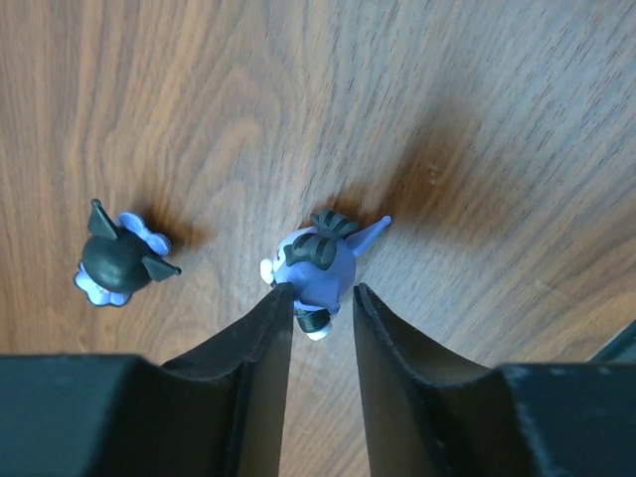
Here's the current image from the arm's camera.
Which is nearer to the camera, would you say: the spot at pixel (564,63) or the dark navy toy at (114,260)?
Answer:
spot at pixel (564,63)
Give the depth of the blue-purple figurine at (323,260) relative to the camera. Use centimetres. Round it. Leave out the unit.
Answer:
14
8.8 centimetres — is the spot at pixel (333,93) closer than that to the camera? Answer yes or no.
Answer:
no
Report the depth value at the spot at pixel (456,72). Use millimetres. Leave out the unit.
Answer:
133
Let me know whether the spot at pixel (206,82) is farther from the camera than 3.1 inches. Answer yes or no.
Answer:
yes
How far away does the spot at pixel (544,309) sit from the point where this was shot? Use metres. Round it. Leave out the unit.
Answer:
0.16
